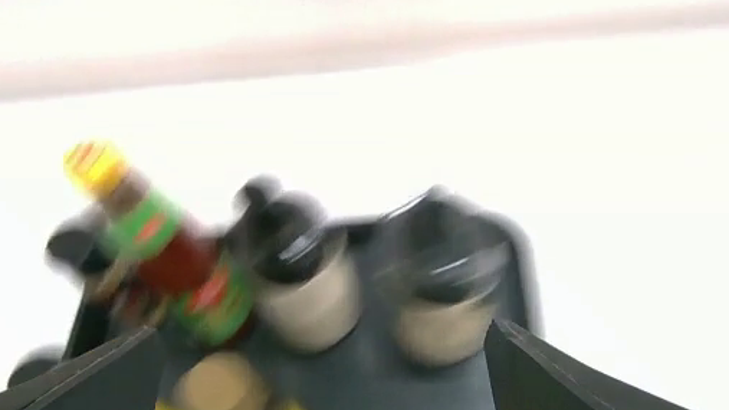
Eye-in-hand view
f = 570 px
**distance from fingertips to the bottle seen at [181, 265]? Reply in plain English.**
I'd put it at 209 mm.

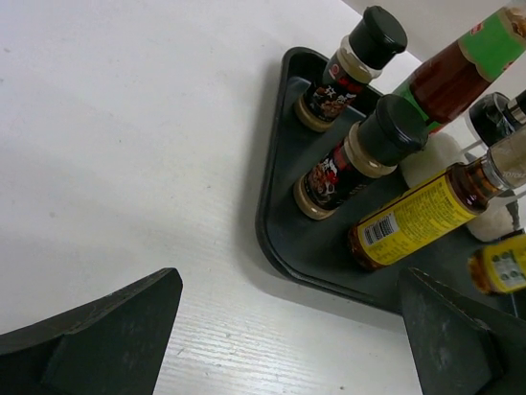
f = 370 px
**distance from fingertips to the bottle seen at [377, 38]? Reply in plain English.**
I'd put it at 205 mm.

